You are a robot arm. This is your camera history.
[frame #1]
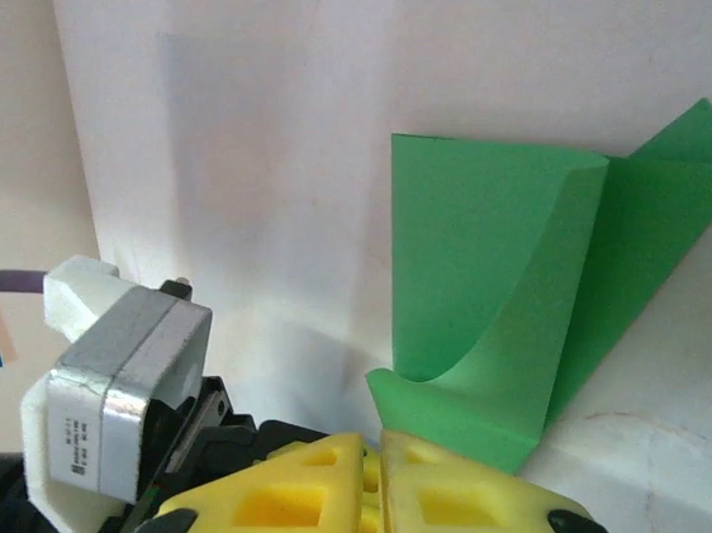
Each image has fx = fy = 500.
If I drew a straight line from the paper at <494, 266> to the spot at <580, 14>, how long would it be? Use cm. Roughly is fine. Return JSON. {"result_cm": 6}
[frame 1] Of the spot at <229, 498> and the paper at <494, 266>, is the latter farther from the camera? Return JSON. {"result": true}
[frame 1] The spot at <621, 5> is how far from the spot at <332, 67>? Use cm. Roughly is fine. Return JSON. {"result_cm": 10}
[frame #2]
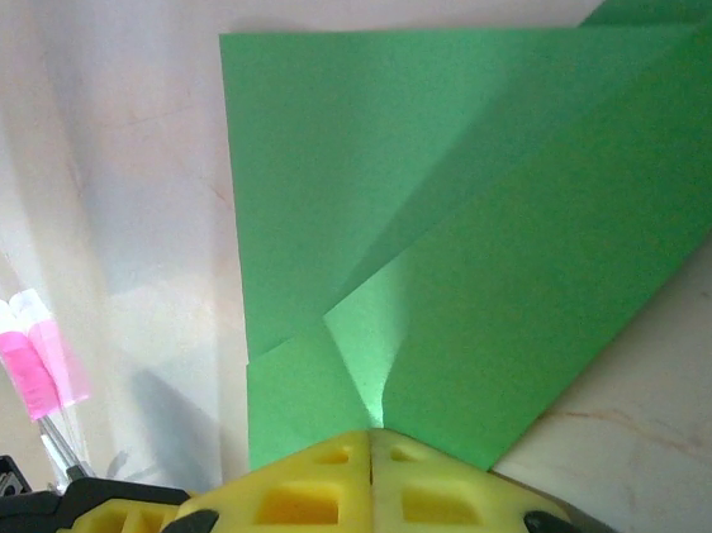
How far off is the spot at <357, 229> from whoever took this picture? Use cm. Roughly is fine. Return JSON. {"result_cm": 8}
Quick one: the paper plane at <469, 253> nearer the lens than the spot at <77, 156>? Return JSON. {"result": true}
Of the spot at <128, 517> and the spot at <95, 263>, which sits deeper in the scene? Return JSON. {"result": "spot at <95, 263>"}
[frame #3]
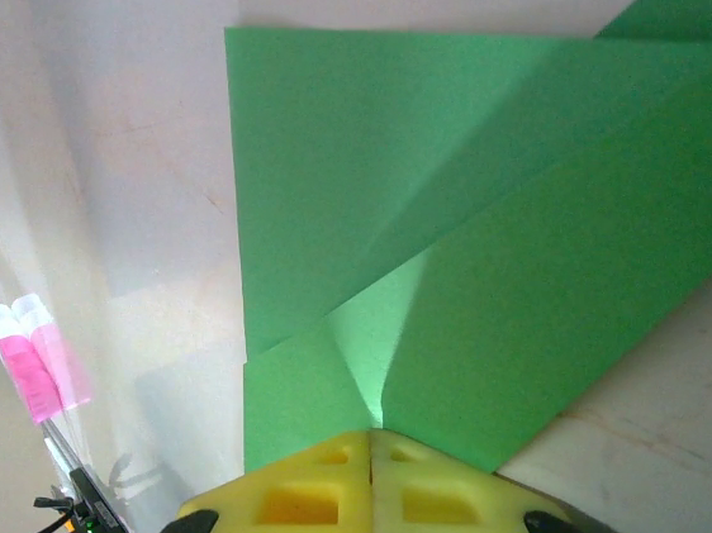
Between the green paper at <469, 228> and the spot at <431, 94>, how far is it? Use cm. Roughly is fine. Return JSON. {"result_cm": 2}
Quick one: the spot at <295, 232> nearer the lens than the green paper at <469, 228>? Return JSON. {"result": false}
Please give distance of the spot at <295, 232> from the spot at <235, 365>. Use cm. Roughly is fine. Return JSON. {"result_cm": 6}
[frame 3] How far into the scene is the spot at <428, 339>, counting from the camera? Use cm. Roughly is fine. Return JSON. {"result_cm": 7}
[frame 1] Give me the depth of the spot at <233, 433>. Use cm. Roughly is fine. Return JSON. {"result_cm": 17}
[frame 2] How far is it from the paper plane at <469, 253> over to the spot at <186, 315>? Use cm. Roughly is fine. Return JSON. {"result_cm": 11}
